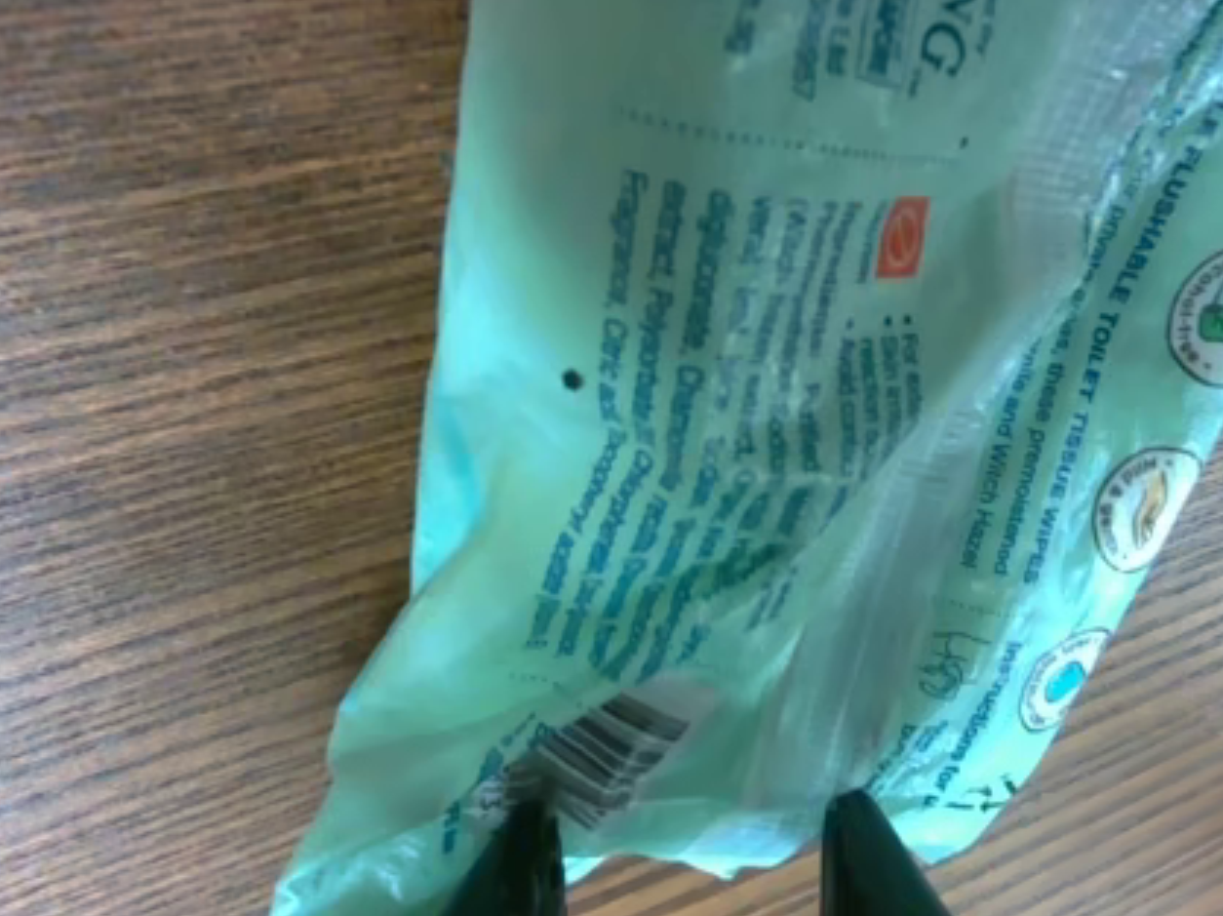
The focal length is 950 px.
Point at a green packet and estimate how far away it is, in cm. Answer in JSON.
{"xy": [879, 229], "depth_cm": 6.9}
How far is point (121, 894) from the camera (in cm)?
9.4
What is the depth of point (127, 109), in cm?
6.5
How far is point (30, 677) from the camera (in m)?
0.080
